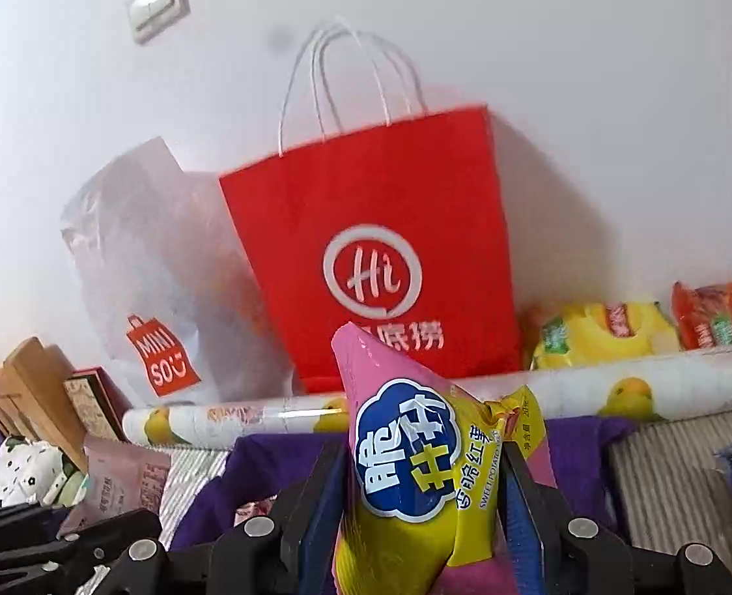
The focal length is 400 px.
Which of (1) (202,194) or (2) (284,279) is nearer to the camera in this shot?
(2) (284,279)

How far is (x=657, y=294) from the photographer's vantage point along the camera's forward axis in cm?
37.7

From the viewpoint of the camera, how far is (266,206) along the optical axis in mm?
328

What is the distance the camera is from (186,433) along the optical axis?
403 millimetres

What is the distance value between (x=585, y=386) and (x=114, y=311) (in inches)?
18.93

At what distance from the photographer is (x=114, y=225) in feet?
1.07

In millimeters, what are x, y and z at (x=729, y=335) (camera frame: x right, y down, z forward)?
(370, 25, 285)

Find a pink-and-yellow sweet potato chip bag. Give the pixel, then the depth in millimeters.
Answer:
[407, 485], 90 millimeters

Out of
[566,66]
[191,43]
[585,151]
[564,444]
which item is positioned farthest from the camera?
[191,43]

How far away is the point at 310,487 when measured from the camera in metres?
0.09

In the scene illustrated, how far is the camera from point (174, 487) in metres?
0.38

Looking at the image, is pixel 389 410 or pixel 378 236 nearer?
pixel 389 410

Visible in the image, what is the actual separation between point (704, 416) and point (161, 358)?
568 mm

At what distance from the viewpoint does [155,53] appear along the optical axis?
0.38 meters

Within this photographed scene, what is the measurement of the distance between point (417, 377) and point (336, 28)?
369 millimetres

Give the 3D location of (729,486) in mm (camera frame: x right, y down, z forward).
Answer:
(278, 139, 187)

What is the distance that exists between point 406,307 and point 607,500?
22.2cm

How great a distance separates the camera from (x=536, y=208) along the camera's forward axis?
377mm
